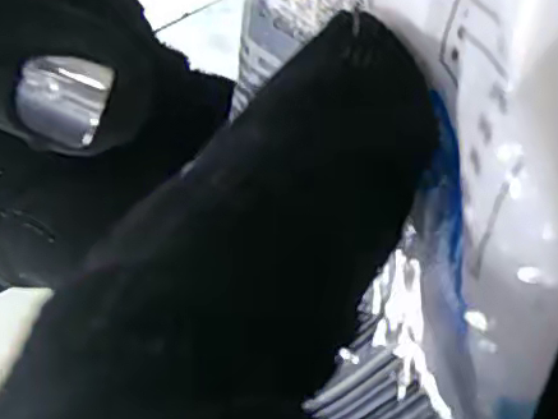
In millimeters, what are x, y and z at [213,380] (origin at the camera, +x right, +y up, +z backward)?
(-5, -15, -65)

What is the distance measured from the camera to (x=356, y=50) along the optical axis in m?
0.08

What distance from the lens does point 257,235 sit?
0.230 feet

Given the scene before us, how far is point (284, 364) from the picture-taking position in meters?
0.07

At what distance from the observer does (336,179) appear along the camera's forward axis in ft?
0.24

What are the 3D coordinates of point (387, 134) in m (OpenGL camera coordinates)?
(0.012, 0.008, -0.079)

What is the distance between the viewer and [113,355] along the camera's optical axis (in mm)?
66

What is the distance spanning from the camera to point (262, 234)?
0.07 meters

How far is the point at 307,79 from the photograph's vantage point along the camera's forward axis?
0.08 m

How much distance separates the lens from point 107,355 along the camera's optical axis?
0.07m

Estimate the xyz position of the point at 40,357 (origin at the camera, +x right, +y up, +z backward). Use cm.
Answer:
(-1.9, -1.2, -6.8)

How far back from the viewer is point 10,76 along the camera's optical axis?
0.437 feet
